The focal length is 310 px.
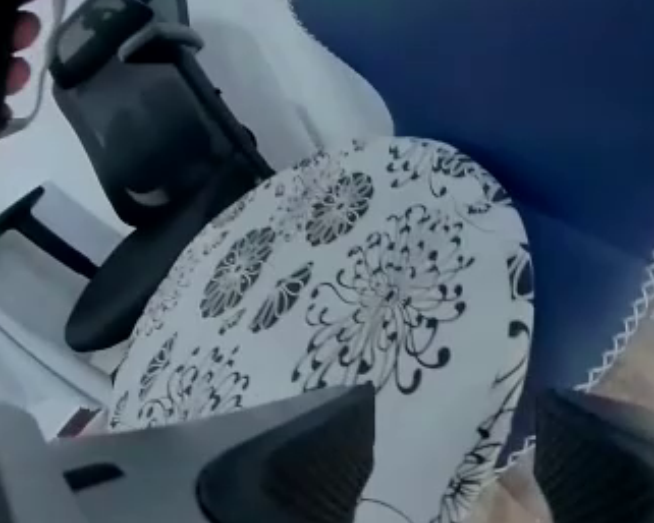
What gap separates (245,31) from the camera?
3.028 feet

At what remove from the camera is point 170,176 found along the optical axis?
0.805 meters

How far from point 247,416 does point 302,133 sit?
33.32 inches

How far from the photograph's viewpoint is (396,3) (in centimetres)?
19.8

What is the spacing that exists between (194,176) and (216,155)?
0.083 meters

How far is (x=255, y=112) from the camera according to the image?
3.029ft

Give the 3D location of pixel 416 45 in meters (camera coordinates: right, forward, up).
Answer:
(0.059, 0.205, 0.172)

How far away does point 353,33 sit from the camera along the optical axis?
269 millimetres

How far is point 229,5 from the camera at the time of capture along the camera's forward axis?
0.879 m

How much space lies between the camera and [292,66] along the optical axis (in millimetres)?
629

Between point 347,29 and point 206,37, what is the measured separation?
914 mm

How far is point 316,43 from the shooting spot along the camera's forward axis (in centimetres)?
60.1

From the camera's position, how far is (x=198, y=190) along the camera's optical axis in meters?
0.704

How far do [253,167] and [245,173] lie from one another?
2.3 cm

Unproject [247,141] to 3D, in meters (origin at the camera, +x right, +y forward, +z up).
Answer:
(-0.178, 0.657, 0.248)

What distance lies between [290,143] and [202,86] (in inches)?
14.09

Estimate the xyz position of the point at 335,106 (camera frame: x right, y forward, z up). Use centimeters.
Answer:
(0.2, 68.8, 35.9)
